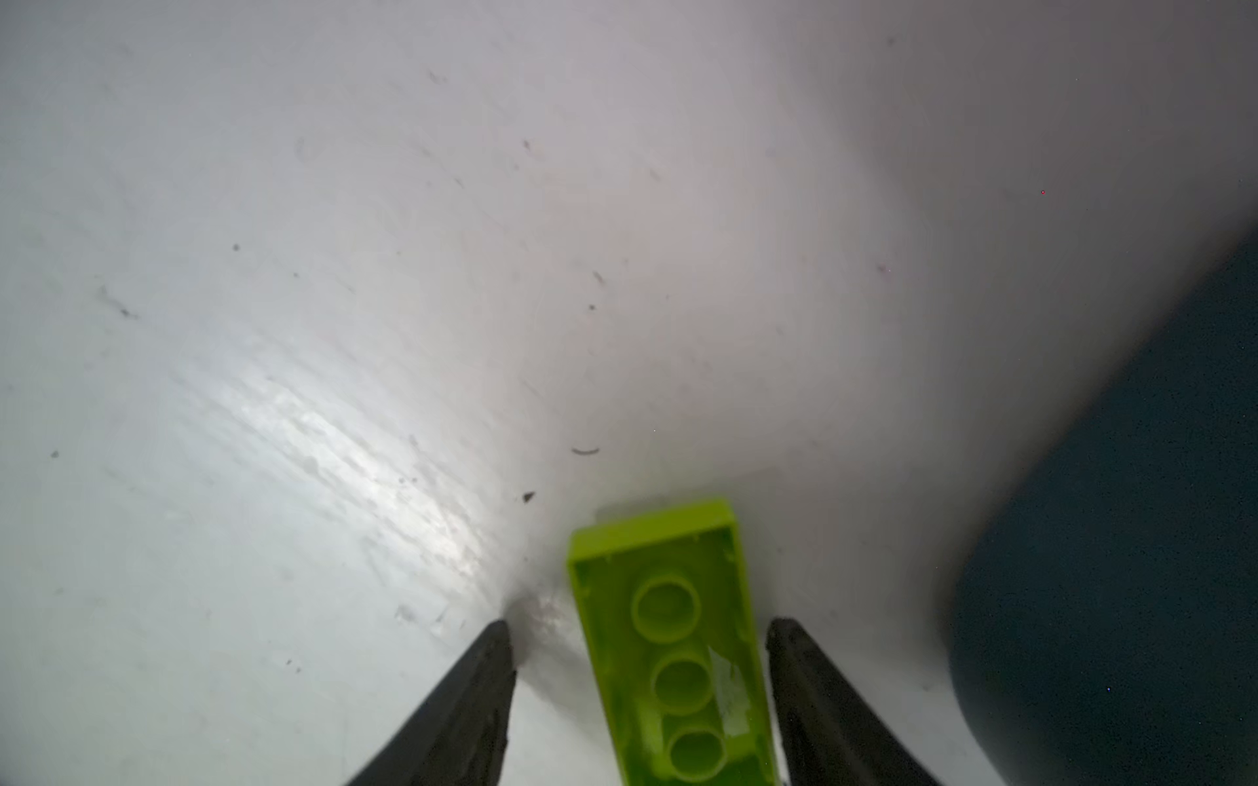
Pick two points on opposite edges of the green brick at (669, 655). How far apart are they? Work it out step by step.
Actual span ~ 3.3 cm
Endpoints: (592, 669), (757, 640)
Span in pixels = sqrt((757 - 592)**2 + (669 - 640)**2) = 168 px
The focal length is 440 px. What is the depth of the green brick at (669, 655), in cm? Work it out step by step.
Distance from the camera = focal length * actual span / span in pixels = 440 * 3.3 / 168 = 8.6 cm
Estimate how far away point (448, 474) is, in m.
0.088
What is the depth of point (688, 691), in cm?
8.8
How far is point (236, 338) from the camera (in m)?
0.079
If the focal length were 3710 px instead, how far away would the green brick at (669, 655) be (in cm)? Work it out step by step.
Distance from the camera = focal length * actual span / span in pixels = 3710 * 3.3 / 168 = 72.9 cm
